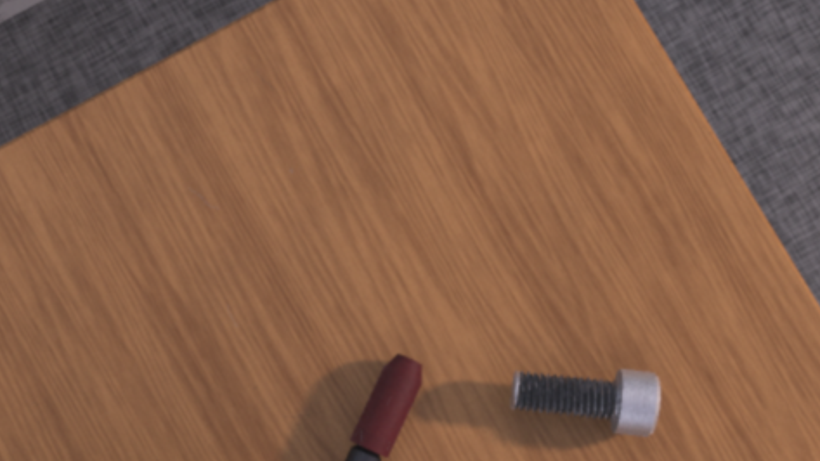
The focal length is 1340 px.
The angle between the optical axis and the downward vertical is 10°.
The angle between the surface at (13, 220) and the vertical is 90°.
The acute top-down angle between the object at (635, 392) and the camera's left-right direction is 6°.
